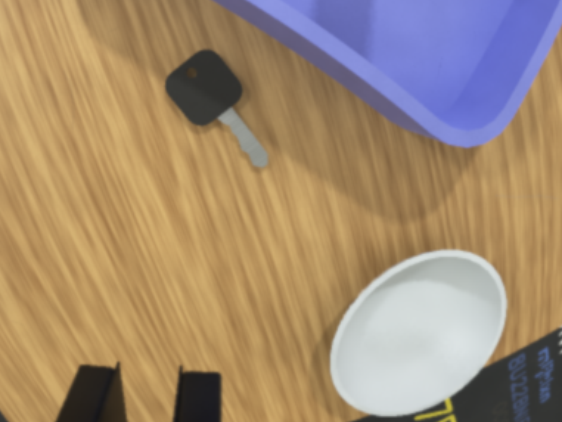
**How far away from the viewer does point (47, 46) sit?**
It's about 14.6 cm away.

**How far is point (506, 337) from where the picture was taken?**
About 23.0 cm.

**Out of the bowl located at (418, 332) and the key located at (213, 98), which is closer in?**
The key is closer to the camera.

**Please give distance of the bowl located at (418, 332) from the key located at (213, 98).**
15.2 cm or so.

